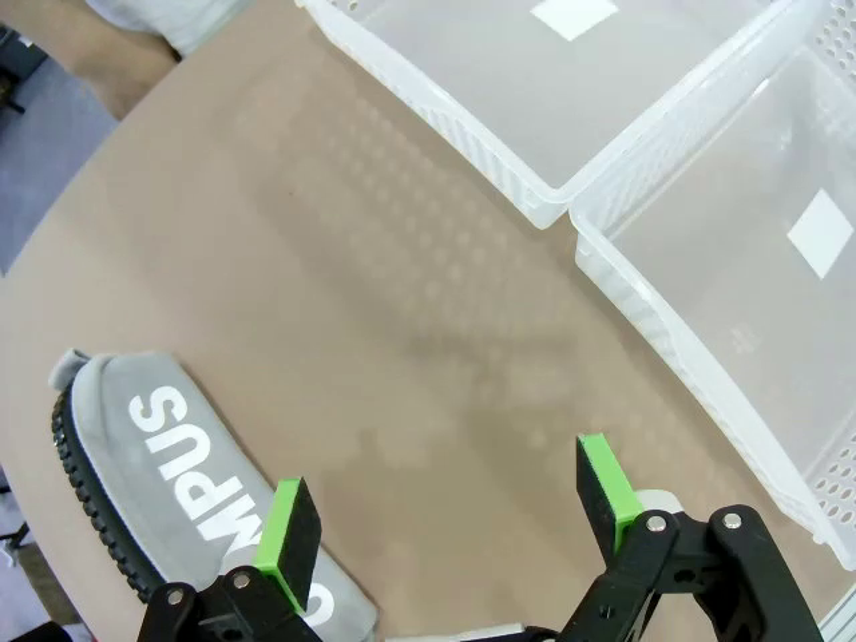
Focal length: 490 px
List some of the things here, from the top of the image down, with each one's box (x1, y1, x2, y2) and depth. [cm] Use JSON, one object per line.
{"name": "white plastic basket", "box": [298, 0, 788, 229], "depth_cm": 25.2}
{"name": "white plastic basket", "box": [571, 0, 856, 570], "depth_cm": 23.1}

